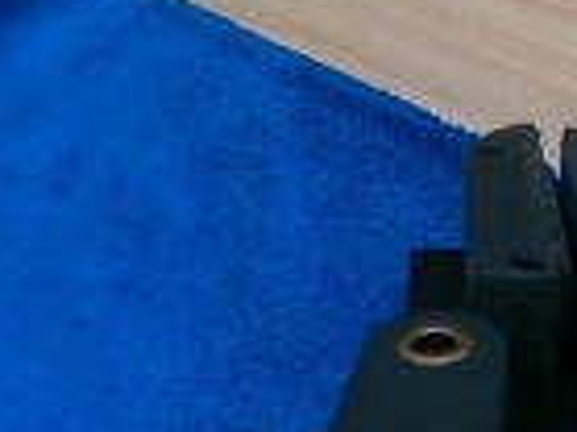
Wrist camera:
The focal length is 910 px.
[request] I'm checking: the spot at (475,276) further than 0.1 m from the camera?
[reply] no
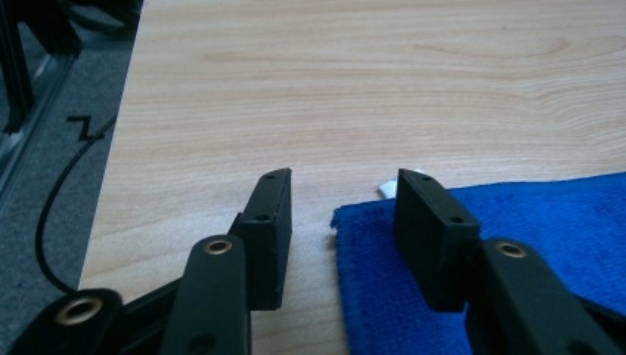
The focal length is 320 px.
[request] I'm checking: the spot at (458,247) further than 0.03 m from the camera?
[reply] yes
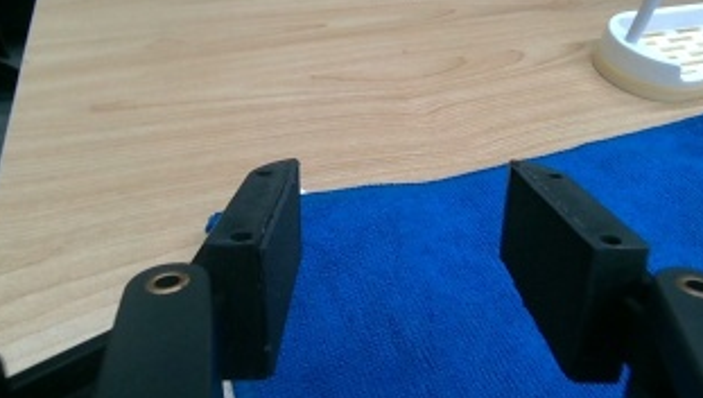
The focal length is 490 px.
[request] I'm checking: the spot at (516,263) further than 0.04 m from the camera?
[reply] yes
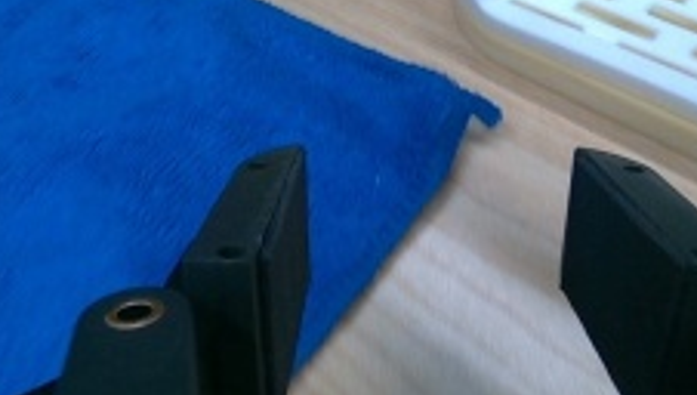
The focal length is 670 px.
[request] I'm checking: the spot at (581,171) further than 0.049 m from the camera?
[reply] yes
